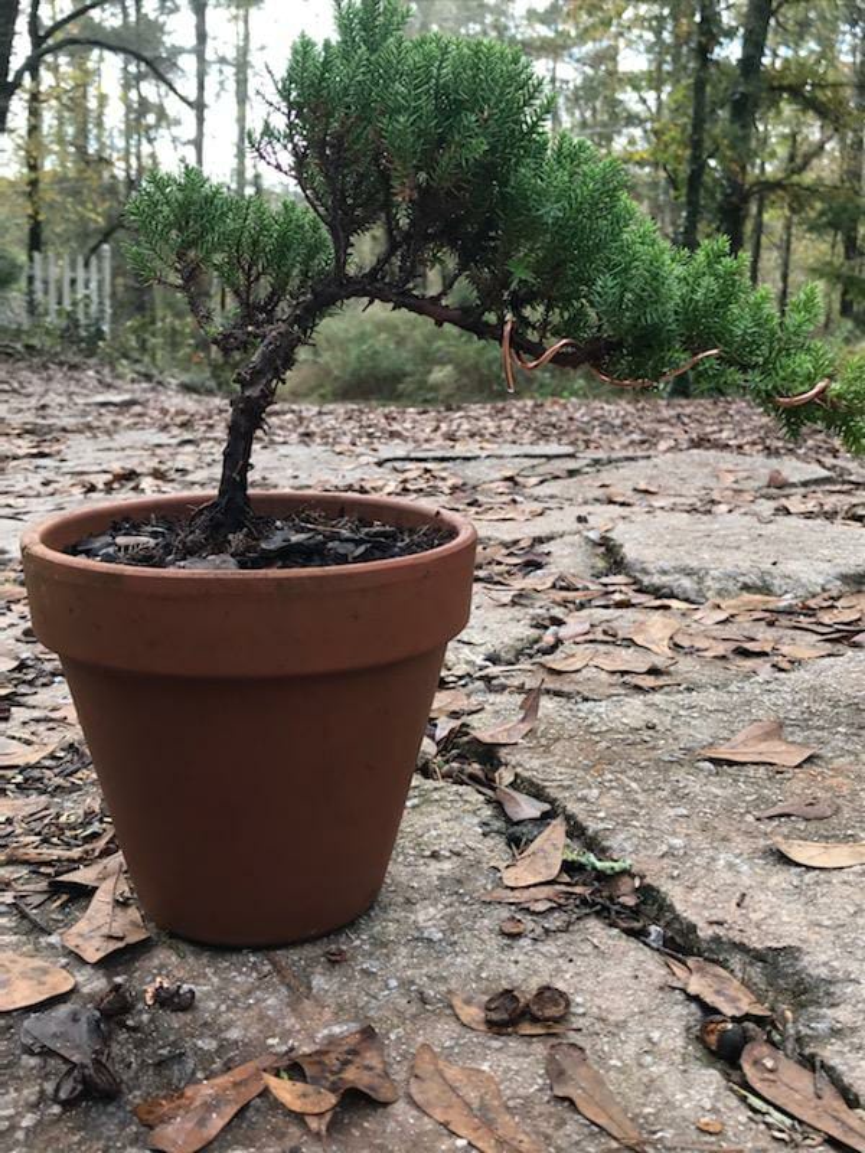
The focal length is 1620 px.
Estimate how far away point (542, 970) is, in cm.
54.8
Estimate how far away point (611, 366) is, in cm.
60.9
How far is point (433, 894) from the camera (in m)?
0.59
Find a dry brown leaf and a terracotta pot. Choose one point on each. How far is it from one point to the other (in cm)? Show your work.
Dry brown leaf: pixel (482, 1026), depth ≈ 51.9 cm
Terracotta pot: pixel (251, 714), depth ≈ 53.2 cm
Gap in the image plane ≈ 12.4 cm
Depth gap = 53.2 − 51.9 = 1.3 cm
Total distance = √(gap in the image plane² + depth gap²) = √(12.4² + 1.3²) = 12.5 cm
